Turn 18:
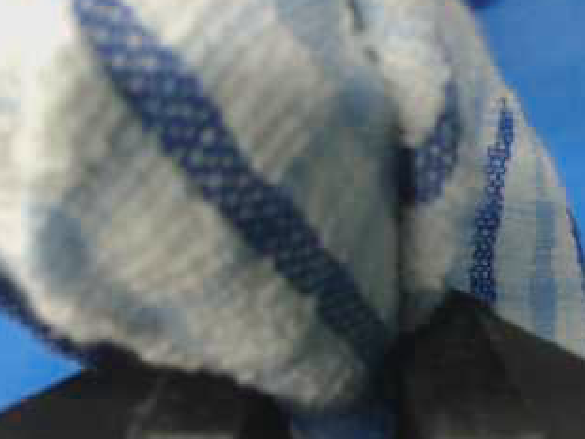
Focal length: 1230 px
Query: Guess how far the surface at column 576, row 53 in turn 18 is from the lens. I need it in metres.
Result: 0.495
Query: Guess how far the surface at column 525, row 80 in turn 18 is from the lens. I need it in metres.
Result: 0.488
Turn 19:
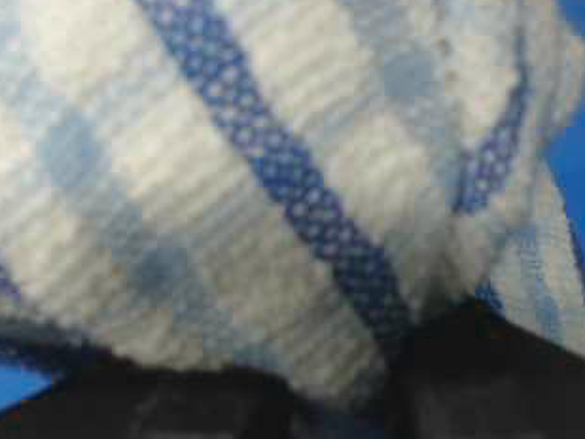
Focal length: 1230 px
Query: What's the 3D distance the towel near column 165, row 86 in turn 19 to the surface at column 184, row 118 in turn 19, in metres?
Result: 0.003
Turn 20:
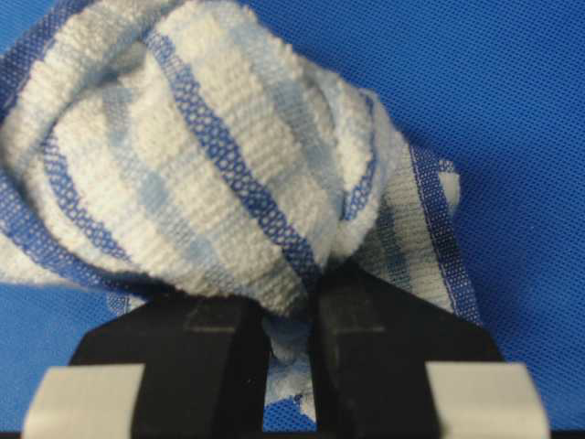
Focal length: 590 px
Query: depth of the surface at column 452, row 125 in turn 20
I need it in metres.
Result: 0.161
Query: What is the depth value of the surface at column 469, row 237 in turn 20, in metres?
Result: 0.160
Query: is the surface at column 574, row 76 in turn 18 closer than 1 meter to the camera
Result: Yes
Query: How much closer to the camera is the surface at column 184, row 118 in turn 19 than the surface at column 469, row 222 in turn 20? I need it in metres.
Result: 0.064
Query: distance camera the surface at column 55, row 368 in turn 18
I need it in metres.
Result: 0.412
